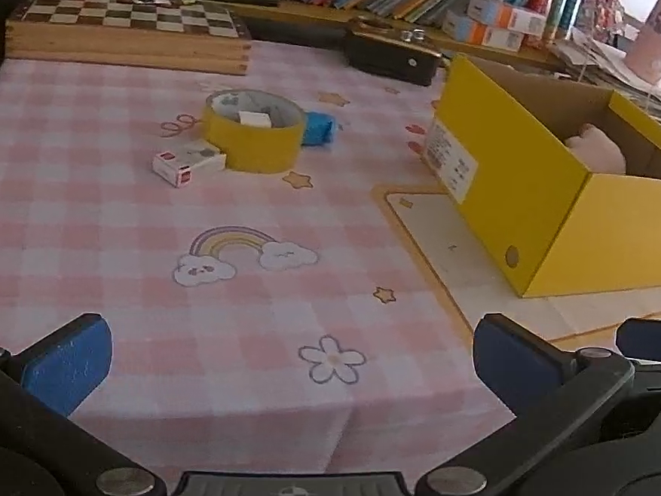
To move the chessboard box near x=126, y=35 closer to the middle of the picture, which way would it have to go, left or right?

right

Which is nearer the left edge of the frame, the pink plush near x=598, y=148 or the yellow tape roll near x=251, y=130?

the yellow tape roll

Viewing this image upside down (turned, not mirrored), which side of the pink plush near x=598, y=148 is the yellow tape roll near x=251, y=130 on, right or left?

right

